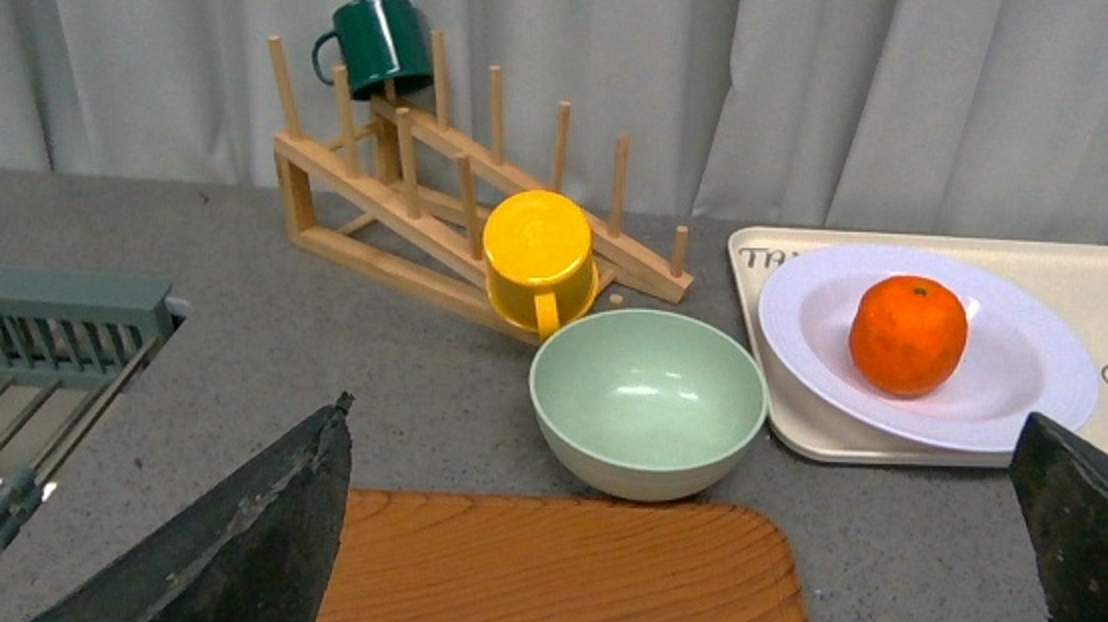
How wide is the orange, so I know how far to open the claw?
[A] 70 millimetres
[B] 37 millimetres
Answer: [A] 70 millimetres
